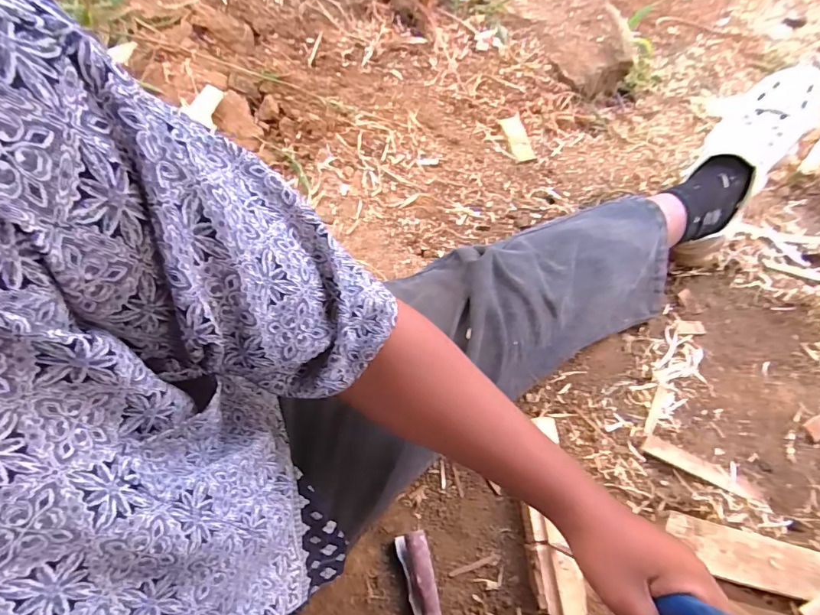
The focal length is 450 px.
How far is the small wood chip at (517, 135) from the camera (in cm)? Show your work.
Edge pixels: (508, 117), (526, 162)
Physical span ≈ 8.4 cm
Span in pixels = √((526 − 508)² + (162 − 117)²) = 48 px
Depth = focal length × physical span ÷ span in pixels = 450 × 8.4 ÷ 48 = 78.8 cm
